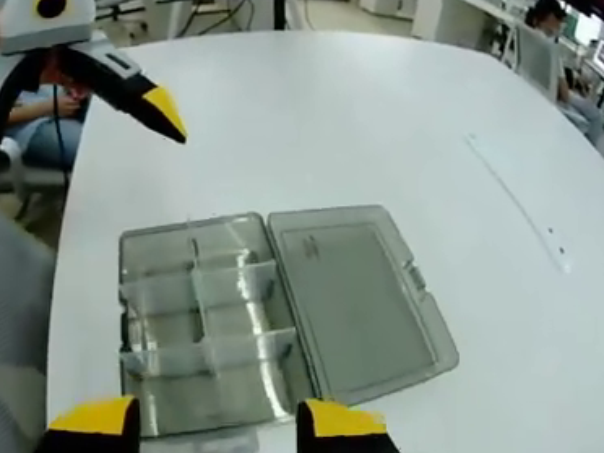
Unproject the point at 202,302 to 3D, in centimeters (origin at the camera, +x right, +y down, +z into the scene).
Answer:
(-7.5, 5.8, 24.9)

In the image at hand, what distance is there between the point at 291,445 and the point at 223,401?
58mm

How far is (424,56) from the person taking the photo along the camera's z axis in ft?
2.535

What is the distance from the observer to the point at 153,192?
33.7 centimetres

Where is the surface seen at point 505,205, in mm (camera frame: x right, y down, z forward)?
(282, -32, 409)

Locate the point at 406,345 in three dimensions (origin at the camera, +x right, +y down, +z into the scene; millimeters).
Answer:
(82, 85, 240)

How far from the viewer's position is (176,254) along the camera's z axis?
0.273 m

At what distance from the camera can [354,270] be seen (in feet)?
0.908

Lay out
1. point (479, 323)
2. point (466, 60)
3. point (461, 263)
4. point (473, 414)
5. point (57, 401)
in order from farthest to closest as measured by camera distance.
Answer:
point (466, 60) > point (461, 263) > point (479, 323) > point (473, 414) > point (57, 401)

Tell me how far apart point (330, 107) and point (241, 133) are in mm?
152

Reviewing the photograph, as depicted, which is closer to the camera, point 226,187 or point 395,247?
point 395,247

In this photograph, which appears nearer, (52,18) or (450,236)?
(52,18)

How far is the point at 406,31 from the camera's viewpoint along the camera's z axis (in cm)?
358.6

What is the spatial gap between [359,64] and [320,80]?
14.4 cm

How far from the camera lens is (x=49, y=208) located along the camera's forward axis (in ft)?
3.588

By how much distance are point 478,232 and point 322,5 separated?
183.34 inches

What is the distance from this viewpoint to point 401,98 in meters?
0.559

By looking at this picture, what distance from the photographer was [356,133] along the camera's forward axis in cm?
45.6

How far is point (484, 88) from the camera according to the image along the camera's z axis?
70.2 cm

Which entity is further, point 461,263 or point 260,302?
point 461,263

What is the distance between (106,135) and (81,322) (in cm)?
28.1

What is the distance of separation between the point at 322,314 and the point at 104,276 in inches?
7.45

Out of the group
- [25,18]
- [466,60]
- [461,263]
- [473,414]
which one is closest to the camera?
[25,18]
